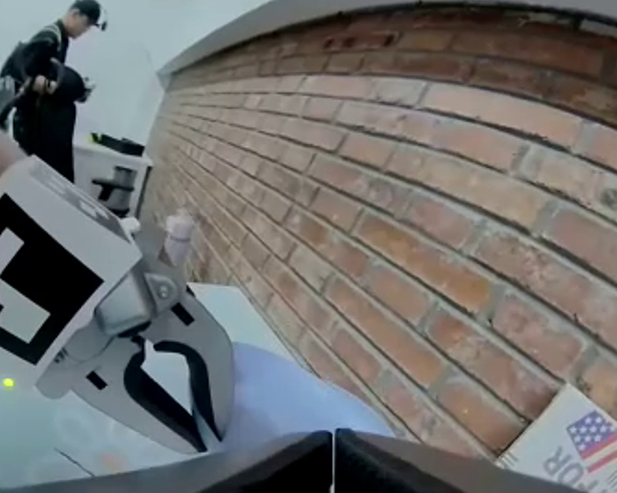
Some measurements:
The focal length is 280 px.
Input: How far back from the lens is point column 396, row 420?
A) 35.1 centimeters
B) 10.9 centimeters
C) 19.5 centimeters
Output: A) 35.1 centimeters
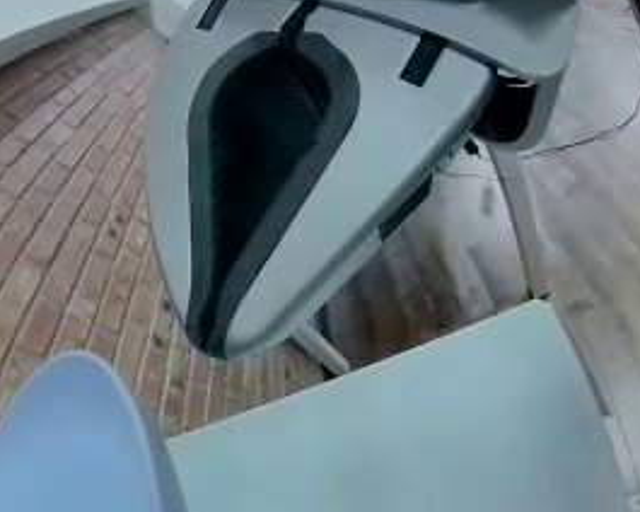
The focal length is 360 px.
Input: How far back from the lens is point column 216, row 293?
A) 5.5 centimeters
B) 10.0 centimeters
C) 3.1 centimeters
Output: B) 10.0 centimeters
